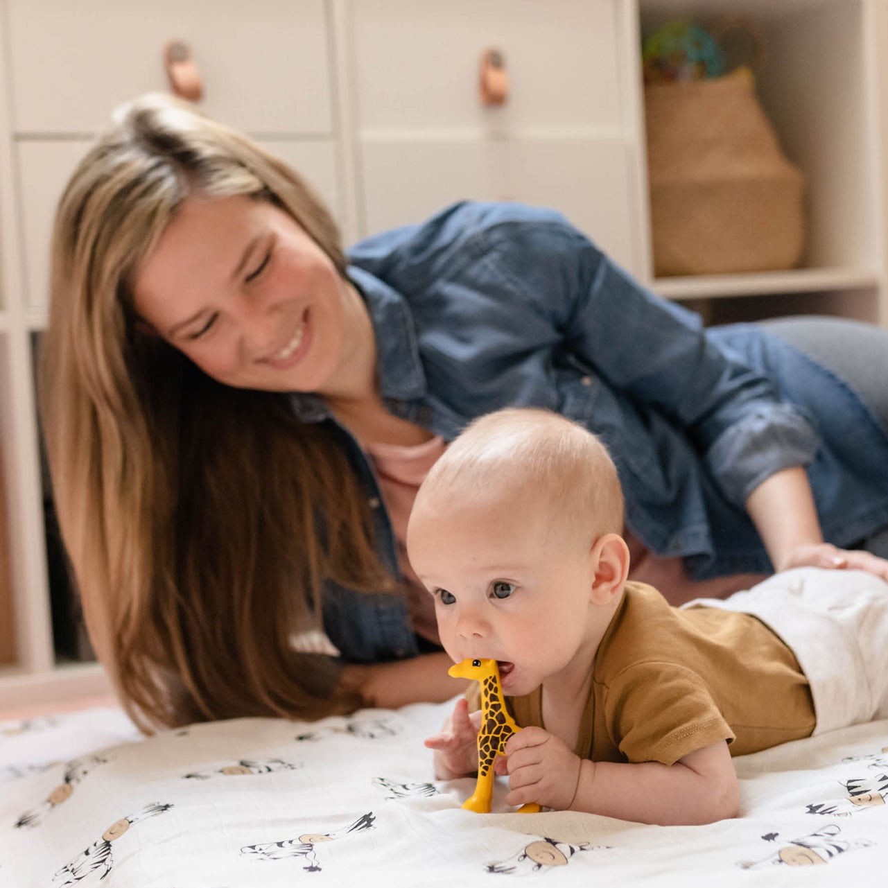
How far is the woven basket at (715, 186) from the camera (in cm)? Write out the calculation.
Endpoints: (733, 71), (731, 273)
True span ≈ 35.9 cm
Span in pixels = √((733 − 731)² + (273 − 71)²) = 202 px
Focal length ≈ 1200 px
Depth = focal length × true span ÷ span in pixels = 1200 × 35.9 ÷ 202 = 213.3 cm
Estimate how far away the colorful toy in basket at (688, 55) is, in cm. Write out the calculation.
Endpoints: (642, 53), (723, 53)
True span ≈ 14.8 cm
Span in pixels = 723 − 642 = 81 px
Depth = focal length × true span ÷ span in pixels = 1200 × 14.8 ÷ 81 = 219.3 cm
